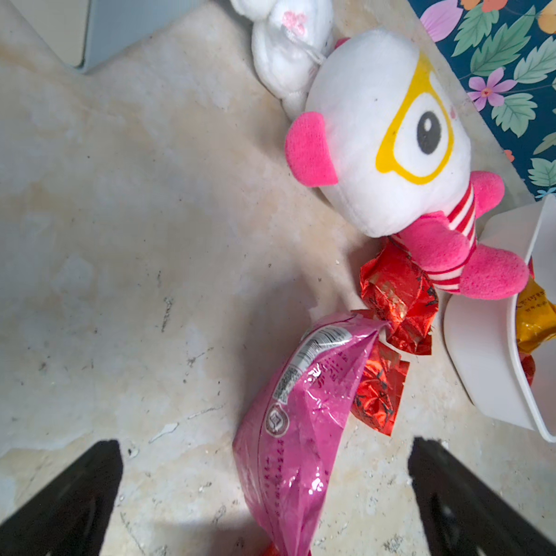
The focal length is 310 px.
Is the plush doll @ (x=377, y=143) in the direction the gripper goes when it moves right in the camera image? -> Yes
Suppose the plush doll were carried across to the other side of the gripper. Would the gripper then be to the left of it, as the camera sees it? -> No
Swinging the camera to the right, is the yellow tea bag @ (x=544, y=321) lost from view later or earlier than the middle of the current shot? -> Later
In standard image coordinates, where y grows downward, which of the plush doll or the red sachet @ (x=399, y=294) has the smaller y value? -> The plush doll
